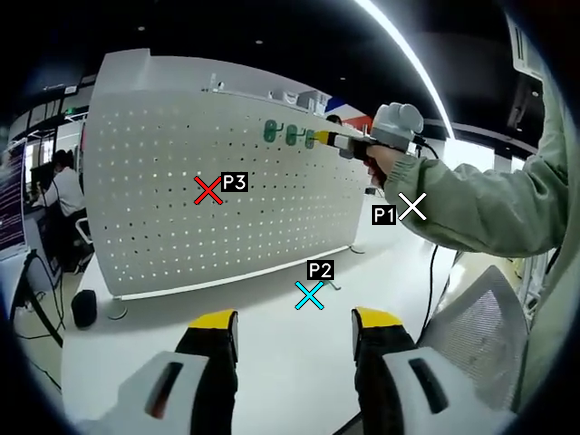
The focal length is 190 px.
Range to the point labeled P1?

221mm.

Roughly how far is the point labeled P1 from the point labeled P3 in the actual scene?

318mm.

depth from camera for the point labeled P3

305mm.

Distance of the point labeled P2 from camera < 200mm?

No.

